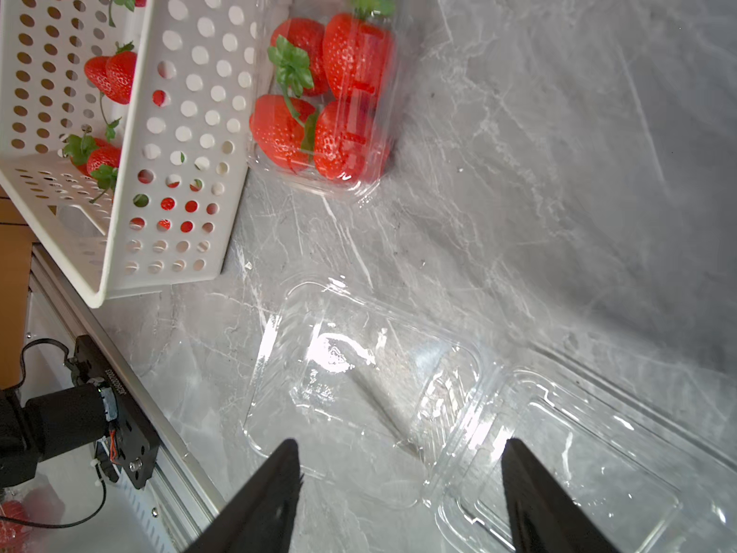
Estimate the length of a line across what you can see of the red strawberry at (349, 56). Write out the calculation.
True size ≈ 3.6 cm
Edges: (322, 50), (389, 67)
Size in pixels = √((389 − 322)² + (67 − 50)²) = 69 px
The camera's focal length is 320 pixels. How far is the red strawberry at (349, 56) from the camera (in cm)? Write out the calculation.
Distance = focal length × true size / size in pixels = 320 × 3.6 / 69 = 16.7 cm
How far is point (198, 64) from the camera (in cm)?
18.8
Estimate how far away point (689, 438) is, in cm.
13.1
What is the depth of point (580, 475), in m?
0.15
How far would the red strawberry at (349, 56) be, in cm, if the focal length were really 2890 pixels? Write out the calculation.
Distance = focal length × true size / size in pixels = 2890 × 3.6 / 69 = 150.8 cm
